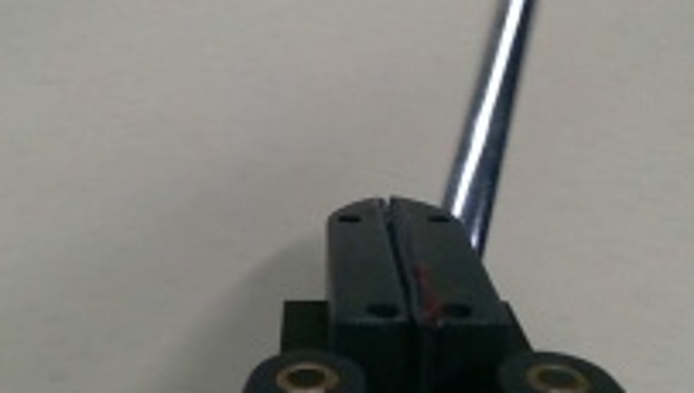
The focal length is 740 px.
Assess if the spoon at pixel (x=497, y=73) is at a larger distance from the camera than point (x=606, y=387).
yep
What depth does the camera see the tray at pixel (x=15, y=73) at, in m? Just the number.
0.123
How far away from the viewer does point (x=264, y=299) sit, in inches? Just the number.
4.4
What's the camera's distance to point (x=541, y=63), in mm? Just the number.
136
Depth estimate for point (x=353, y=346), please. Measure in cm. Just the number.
7.6
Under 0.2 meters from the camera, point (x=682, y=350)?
yep
